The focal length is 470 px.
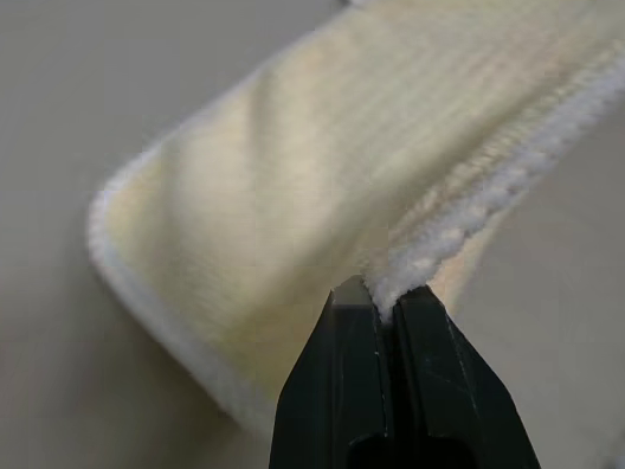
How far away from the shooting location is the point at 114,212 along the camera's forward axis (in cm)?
19.3

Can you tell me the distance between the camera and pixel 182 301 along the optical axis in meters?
0.167

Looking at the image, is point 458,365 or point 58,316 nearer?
point 458,365

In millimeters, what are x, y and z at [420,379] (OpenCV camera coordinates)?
(15, 20, 64)

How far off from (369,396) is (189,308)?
11.6cm

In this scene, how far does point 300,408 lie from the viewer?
6.2cm

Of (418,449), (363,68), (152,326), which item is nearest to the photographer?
(418,449)

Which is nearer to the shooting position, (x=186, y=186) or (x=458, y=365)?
(x=458, y=365)

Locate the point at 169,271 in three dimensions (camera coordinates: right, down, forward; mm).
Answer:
(-52, 14, 174)

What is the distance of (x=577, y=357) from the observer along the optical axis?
167 millimetres

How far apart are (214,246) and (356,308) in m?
0.109

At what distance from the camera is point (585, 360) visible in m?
0.166

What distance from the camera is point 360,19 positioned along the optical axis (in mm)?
246

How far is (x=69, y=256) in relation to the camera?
0.187m

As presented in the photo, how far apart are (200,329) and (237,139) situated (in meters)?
0.086

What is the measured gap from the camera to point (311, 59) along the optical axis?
0.758 ft

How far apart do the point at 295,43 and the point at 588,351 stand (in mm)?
207

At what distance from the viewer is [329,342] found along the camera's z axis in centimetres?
7.0

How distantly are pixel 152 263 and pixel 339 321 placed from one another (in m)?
0.122

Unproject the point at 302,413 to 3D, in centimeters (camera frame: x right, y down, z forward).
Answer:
(-0.1, 2.4, 6.1)

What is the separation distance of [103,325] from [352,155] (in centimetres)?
11.3

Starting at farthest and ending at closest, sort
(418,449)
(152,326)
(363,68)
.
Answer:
(363,68)
(152,326)
(418,449)
